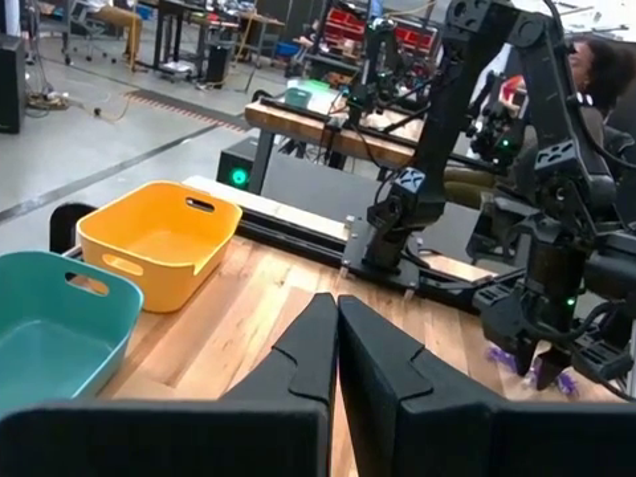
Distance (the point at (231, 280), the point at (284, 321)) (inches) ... 4.0
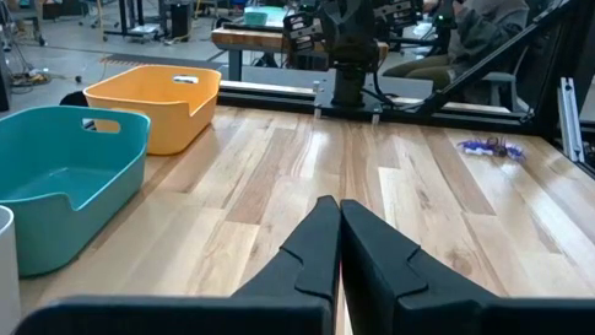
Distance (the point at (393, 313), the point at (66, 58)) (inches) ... 208.0
